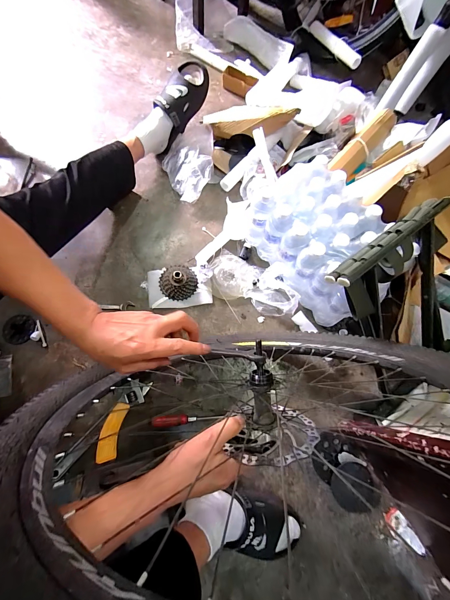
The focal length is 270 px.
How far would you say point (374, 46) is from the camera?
107.4cm

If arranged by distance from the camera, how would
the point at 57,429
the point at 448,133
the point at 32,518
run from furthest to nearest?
the point at 448,133
the point at 57,429
the point at 32,518

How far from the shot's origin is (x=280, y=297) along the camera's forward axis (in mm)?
762

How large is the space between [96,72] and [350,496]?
1.629 m

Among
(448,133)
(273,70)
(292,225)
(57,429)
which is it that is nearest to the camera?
(57,429)

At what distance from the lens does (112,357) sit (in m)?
0.345

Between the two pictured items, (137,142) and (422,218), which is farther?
(137,142)

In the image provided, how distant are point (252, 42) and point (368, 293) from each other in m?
1.176

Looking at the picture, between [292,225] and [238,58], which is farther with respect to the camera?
[238,58]

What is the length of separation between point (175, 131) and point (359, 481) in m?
1.093

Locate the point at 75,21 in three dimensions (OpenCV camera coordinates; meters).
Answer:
(-0.614, -1.140, 1.093)

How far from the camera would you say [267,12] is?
124.1 centimetres

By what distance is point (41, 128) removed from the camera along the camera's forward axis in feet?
4.807

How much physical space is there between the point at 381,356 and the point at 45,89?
72.92 inches

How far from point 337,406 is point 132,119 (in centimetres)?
113.3

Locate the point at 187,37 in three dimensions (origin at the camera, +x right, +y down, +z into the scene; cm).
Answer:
(-15.2, -105.3, 106.9)

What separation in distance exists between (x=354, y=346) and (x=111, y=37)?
1489 millimetres

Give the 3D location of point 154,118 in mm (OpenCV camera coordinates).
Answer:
(-212, -545, 799)

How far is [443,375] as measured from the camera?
15.58 inches

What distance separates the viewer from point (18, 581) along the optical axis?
5.73 inches

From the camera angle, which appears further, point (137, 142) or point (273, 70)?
point (273, 70)

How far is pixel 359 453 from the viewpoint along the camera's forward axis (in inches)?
25.98

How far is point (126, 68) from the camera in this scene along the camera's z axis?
3.379 ft
